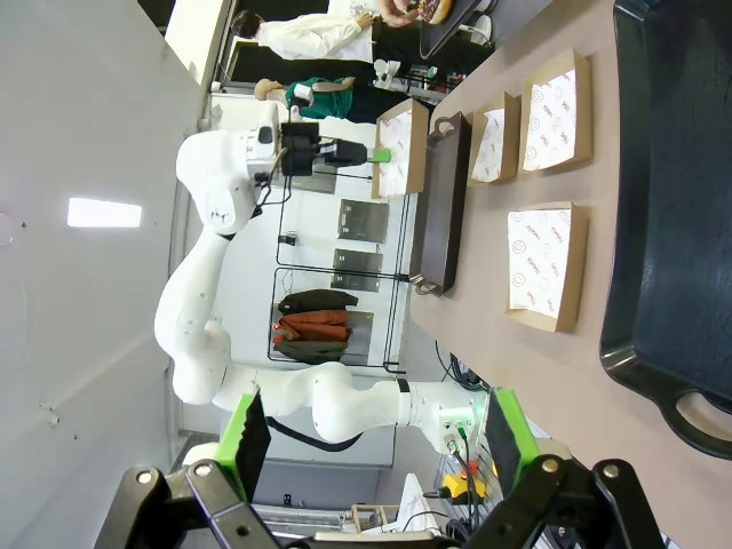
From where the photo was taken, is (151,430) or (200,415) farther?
(200,415)

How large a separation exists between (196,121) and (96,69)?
1937 millimetres

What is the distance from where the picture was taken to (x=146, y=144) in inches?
108.68

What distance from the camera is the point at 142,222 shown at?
2964mm

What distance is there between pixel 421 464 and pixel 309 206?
2.696 meters

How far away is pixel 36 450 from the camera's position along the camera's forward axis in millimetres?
1625

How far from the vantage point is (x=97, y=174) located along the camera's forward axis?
2.140 metres

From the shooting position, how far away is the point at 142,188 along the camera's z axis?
112.02 inches

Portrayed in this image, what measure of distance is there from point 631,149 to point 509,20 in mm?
2846

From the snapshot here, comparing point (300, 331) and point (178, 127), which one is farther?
point (300, 331)

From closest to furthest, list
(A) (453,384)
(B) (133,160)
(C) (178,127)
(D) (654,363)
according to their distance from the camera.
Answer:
(D) (654,363) < (A) (453,384) < (B) (133,160) < (C) (178,127)

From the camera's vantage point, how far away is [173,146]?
3303mm

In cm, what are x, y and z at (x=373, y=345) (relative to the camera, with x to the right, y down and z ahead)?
(6.2, 64.1, 430.6)

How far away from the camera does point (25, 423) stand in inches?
61.19

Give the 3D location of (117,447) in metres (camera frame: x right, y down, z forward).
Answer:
(-2.003, 1.305, 2.720)

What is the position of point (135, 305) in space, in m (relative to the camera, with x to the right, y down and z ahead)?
(-1.888, 0.173, 3.016)

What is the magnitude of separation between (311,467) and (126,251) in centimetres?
312.8

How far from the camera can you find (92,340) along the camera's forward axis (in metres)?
2.334

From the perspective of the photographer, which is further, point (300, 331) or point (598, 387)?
point (300, 331)

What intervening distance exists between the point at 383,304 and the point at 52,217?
320.7cm

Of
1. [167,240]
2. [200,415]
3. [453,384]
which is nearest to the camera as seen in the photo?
[453,384]

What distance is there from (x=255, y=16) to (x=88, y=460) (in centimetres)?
322.5

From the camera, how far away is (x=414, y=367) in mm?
3816
